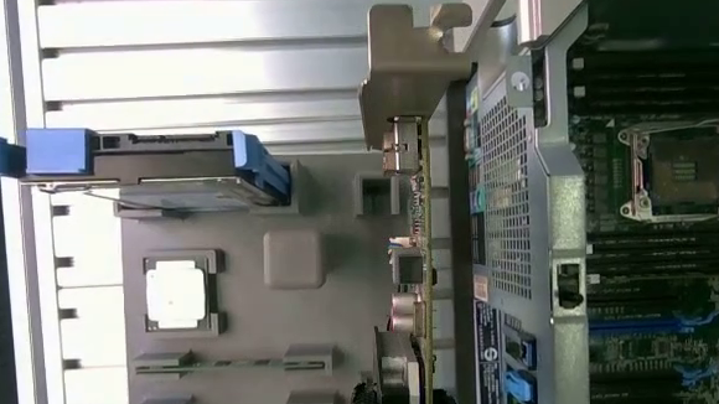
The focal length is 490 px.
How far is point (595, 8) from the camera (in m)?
0.29
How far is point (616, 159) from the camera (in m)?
0.37
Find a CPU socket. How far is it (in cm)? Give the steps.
Pixel: (686, 166)
Opposite edges: (680, 124), (683, 220)
Span in the image = sqrt((683 - 680)^2 + (220 - 124)^2) = 96 px
True span: about 7.3 cm
Depth = focal length * true span / span in the image = 490 * 7.3 / 96 = 37.3 cm
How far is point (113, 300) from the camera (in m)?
0.38
